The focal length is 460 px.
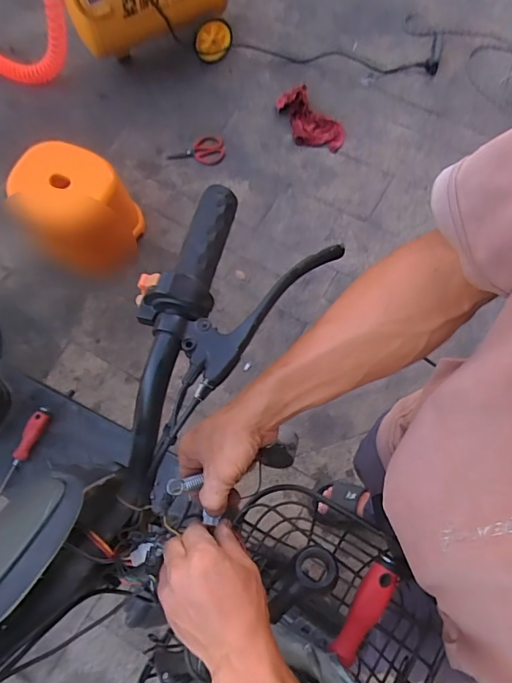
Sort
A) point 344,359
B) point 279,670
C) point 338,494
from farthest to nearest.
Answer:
1. point 338,494
2. point 344,359
3. point 279,670

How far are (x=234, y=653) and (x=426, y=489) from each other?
0.20m

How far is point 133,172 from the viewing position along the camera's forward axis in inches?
57.27

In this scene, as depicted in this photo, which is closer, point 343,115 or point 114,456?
point 114,456

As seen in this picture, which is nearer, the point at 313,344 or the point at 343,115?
the point at 313,344

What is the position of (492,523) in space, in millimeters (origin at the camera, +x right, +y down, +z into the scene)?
(160, 123, 292)

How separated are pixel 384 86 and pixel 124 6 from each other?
0.80m

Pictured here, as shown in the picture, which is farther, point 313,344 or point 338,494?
point 338,494

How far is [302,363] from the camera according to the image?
0.39 metres

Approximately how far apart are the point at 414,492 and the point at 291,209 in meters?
1.23

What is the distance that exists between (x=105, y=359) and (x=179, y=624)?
1.04 meters

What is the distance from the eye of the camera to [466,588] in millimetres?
320

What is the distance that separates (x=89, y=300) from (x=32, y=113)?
0.65 m

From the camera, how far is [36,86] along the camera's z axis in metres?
1.53

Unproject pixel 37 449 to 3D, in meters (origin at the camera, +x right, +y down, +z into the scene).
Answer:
(-0.441, 0.223, 0.934)

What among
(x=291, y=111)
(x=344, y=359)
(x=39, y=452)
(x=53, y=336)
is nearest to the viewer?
(x=344, y=359)

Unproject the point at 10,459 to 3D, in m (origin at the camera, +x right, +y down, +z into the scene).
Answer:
(-0.491, 0.241, 0.923)

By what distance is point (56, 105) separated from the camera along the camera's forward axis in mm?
1565

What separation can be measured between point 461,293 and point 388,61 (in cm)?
155.2

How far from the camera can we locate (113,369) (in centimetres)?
130.1

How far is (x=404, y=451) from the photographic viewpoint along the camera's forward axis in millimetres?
405

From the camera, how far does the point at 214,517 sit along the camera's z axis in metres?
0.41

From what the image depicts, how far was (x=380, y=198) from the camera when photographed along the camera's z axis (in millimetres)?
1479
